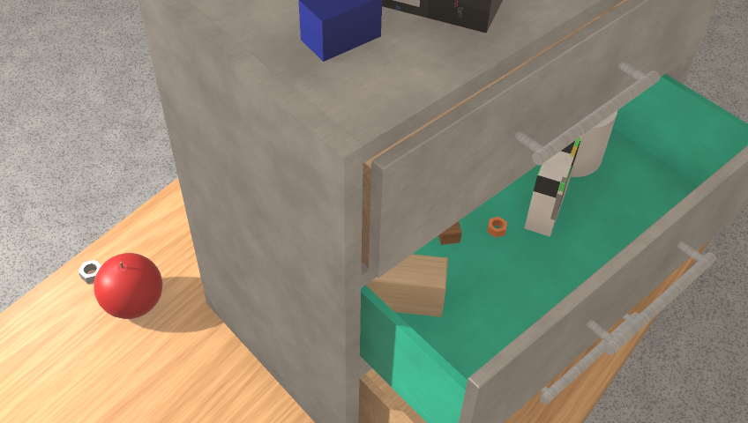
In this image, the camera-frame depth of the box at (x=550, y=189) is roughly 882 mm.
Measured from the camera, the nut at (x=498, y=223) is 939 mm away.
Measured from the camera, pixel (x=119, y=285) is 1006 mm away.
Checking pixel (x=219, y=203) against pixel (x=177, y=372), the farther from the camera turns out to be pixel (x=177, y=372).
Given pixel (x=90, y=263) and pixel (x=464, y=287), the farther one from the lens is pixel (x=90, y=263).
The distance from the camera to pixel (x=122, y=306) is 1011 mm.
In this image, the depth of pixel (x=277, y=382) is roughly 1005 mm.
